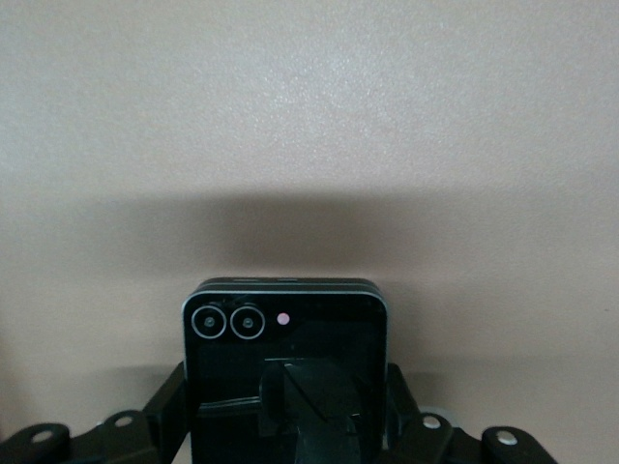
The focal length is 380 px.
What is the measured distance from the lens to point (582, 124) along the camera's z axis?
12.8 centimetres

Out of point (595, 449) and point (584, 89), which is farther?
point (595, 449)

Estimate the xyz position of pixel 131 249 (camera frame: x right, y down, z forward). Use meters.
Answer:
(-0.067, 0.005, 0.139)

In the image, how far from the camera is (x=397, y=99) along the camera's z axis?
0.418 feet

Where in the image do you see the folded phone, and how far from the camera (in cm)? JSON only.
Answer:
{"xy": [286, 339], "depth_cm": 13.0}

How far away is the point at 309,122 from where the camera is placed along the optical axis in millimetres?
129

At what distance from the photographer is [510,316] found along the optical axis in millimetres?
141

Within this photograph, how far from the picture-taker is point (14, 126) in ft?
0.430

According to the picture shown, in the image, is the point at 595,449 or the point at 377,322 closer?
the point at 377,322

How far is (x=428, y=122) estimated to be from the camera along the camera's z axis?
5.06 inches

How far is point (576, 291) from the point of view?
0.139 metres

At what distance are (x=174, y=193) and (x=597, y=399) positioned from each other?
18.1cm

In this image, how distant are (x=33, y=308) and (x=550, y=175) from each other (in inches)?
7.82

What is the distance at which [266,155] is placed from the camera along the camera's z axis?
0.131 meters

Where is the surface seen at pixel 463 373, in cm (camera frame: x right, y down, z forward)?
(5.9, 5.4, 14.6)

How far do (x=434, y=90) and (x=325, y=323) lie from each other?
0.288ft
